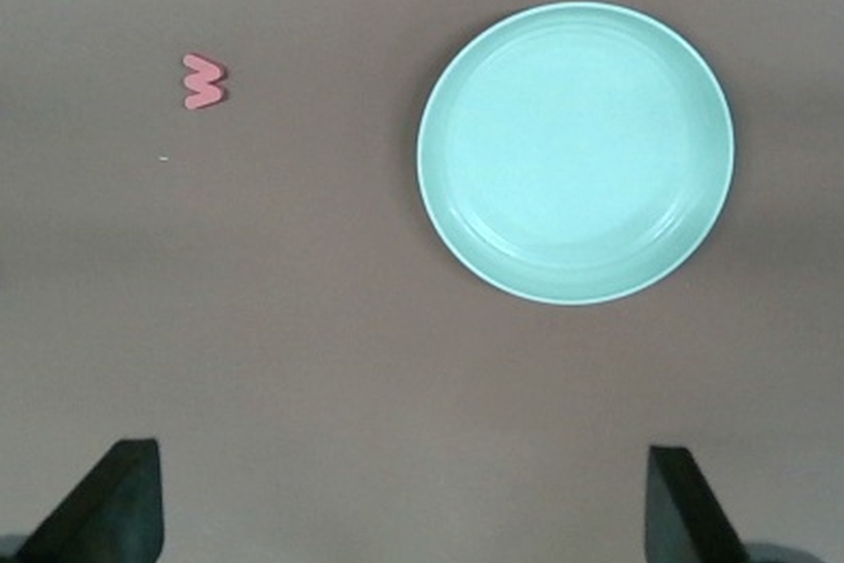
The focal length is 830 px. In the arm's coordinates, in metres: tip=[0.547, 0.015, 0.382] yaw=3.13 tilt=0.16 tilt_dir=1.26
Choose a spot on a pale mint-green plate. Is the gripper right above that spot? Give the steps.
Pale mint-green plate: pixel (576, 139)
Going straight down, the gripper lands at: (469, 103)
Offset right in the picture ≈ 0.069 m
Offset up in the picture ≈ -0.025 m
Picture right, in the arm's axes = (cos(yaw), sin(yaw)) = (cos(3.13), sin(3.13)) = (-1.000, 0.012)
Picture up, in the arm's axes = (-sin(yaw), cos(yaw)) = (-0.012, -1.000)
Move = offset right * picture right + offset up * picture up = 0.069 * (-1.000, 0.012) + (-0.025) * (-0.012, -1.000) = (-0.069, 0.026) m
Target = tip + move = (0.547, 0.015) + (-0.069, 0.026) = (0.478, 0.041) m
Length of the move = sqrt((-0.069)^2 + 0.026^2) = 0.074 m
Lined up (within 0.02 m)? 0.074 >= 0.02, so no
